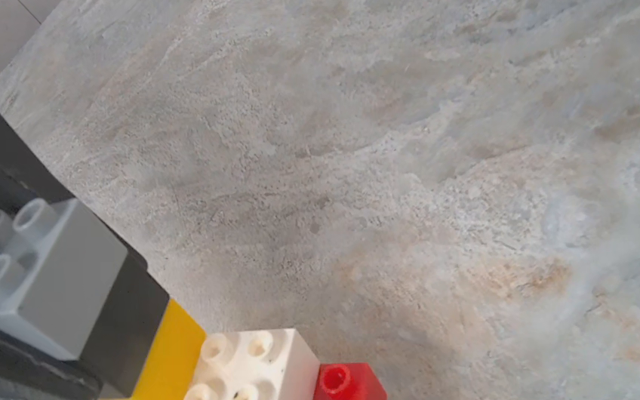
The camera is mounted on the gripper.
### If I'm looking through this camera, how far away is point (593,250)? Tell me briefly.
Along the camera's viewing axis, point (593,250) is 182mm out.

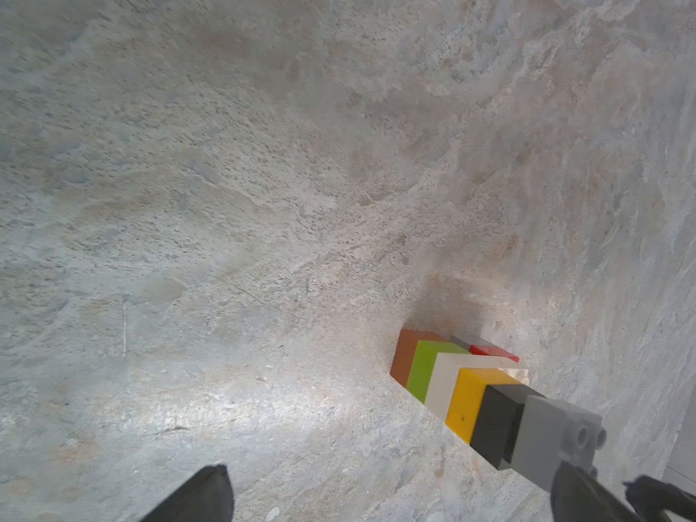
### If I'm looking through this camera, how far away is point (125,163)? Tell me briefly.
Along the camera's viewing axis, point (125,163) is 155mm out.

